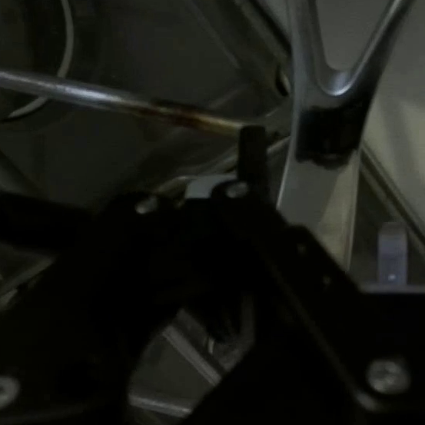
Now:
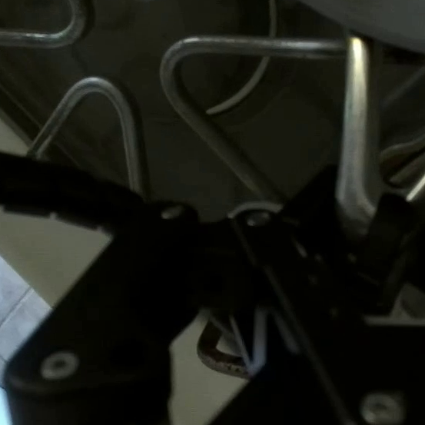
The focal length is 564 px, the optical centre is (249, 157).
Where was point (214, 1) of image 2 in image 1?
[1, 21]
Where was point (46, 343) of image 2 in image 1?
on the gripper
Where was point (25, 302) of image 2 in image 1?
out of view
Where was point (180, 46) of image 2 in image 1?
out of view
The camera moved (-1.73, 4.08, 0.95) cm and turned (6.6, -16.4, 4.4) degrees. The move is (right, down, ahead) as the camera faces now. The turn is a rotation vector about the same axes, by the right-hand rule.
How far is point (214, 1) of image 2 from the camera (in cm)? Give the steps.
Same point in image 1: (1, 21)
Lens distortion: small
Without the rotation = (1, 21) rotated by (-6.6, 16.4, -4.4) degrees = (173, 108)
Parallax in y = 108 - 1 = 107 px
Pixels from centre = 108 - 157 = -49 px
Depth = (focal length * move down - pixels from centre * move ahead) / parallax = (564 * 4.08 - (-49) * 0.95) / 107 = (2301.12 - (-46.55)) / 107 = 2347.67 / 107 = 21.9 cm
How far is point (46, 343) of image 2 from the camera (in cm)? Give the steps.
Same point in image 1: it moves with the camera, so can't triangulate
Estimated depth ≈ 8.6 cm
